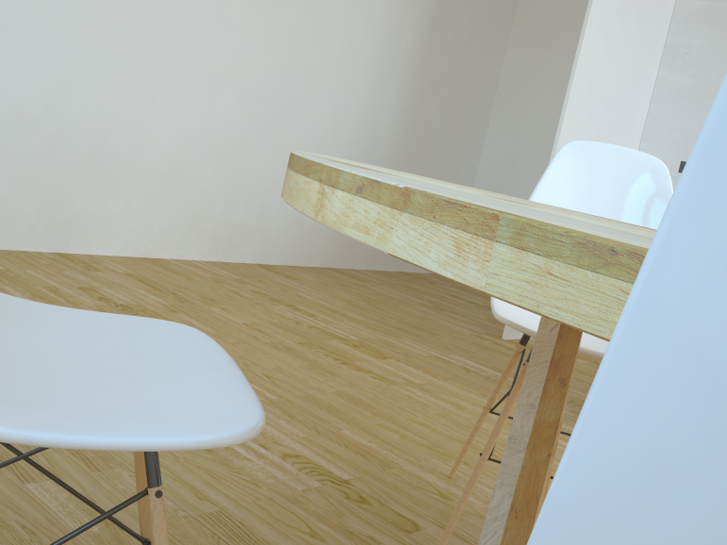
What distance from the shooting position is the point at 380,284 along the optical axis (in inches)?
195

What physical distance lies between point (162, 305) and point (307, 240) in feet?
5.93

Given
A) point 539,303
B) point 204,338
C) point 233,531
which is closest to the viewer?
point 539,303

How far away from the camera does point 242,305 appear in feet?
11.5

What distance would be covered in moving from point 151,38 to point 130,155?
547mm

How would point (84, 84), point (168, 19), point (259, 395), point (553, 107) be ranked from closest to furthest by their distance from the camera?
point (259, 395)
point (84, 84)
point (168, 19)
point (553, 107)

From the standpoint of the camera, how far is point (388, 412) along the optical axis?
2563 millimetres

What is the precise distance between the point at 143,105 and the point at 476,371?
74.9 inches

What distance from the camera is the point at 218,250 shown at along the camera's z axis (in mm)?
4373

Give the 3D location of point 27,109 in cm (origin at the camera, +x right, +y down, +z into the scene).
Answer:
(-139, -67, 334)

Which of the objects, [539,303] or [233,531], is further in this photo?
[233,531]

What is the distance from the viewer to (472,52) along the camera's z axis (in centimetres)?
565

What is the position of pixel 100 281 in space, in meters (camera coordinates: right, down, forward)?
(-1.05, 0.04, 3.31)

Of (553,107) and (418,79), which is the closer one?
(418,79)

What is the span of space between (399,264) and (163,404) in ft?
15.9

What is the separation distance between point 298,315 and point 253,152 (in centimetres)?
118

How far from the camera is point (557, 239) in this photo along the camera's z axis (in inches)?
25.2

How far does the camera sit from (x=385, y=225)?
813 millimetres

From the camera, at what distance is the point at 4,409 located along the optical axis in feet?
2.42

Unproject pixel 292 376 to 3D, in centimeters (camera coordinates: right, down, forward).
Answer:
(-23, 33, 268)

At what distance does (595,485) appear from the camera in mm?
217

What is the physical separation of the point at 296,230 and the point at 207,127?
3.06 feet

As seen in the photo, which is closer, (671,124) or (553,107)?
(671,124)
